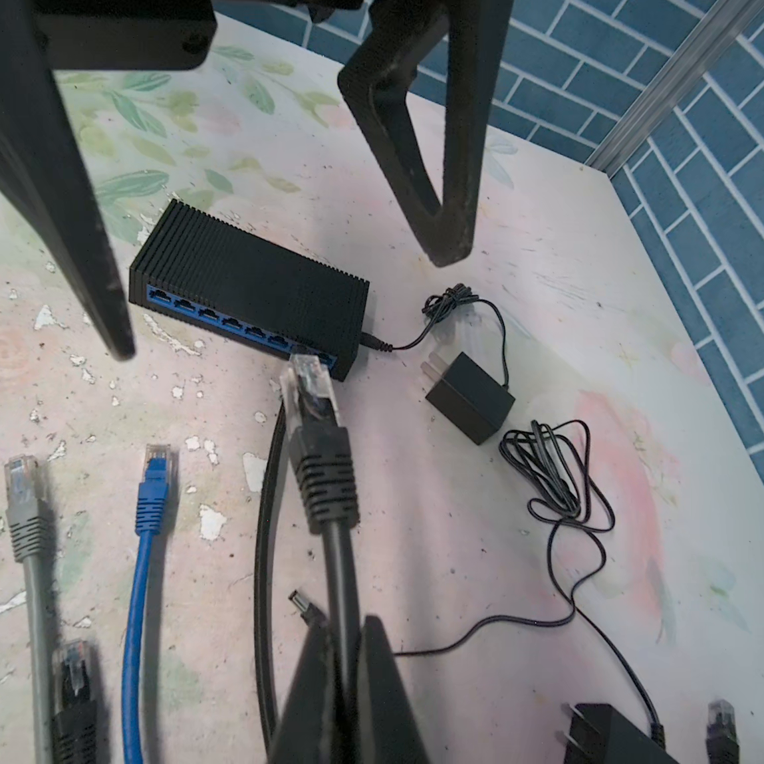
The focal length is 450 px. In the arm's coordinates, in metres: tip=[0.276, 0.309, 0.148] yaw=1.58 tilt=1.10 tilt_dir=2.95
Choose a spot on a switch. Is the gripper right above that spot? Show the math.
Switch: pixel (250, 277)
Going straight down, the gripper lands at: (224, 677)
Offset right in the image ≈ -0.016 m (measured in the arm's xy plane; from this camera angle, the point appears right of the landing spot)
Offset up in the image ≈ 0.198 m
Image right, in the arm's axes = (cos(yaw), sin(yaw)) = (cos(1.58), sin(1.58)) = (-0.009, 1.000)
Image up, in the arm's axes = (-sin(yaw), cos(yaw)) = (-1.000, -0.009)
Move = offset right × image right + offset up × image up = -0.016 × (-0.009, 1.000) + 0.198 × (-1.000, -0.009) = (-0.198, -0.018) m
New position = tip + move = (0.276, 0.309) + (-0.198, -0.018) = (0.078, 0.291) m
Distance to move = √((-0.198)² + (-0.018)²) = 0.199 m
Lined up (within 0.02 m)? 0.199 ≥ 0.02, so no
